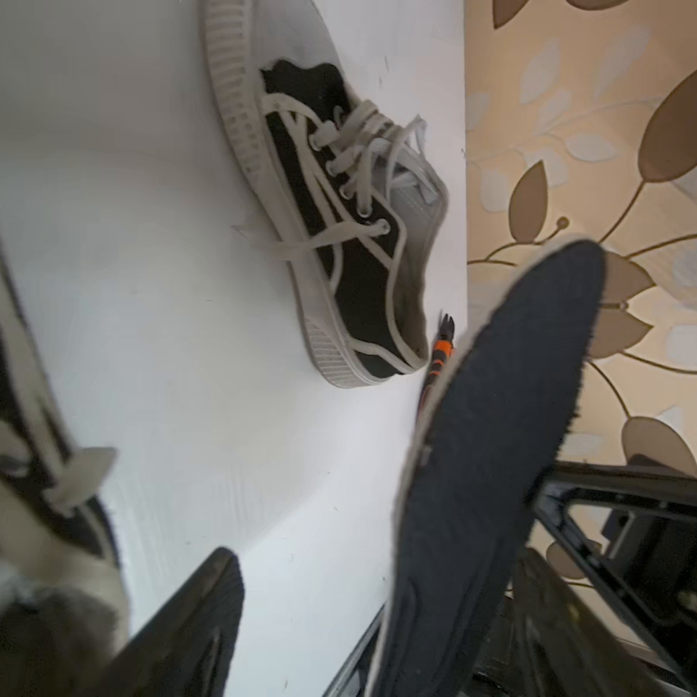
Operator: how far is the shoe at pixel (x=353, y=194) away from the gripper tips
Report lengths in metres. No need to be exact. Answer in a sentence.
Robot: The gap between the jaw tips and the shoe at pixel (x=353, y=194) is about 0.19 metres.
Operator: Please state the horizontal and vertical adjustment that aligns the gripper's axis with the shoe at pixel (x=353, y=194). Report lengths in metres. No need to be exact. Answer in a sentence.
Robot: To line the gripper up with the shoe at pixel (x=353, y=194) in its own frame, it should move 0.01 metres left and 0.06 metres up.
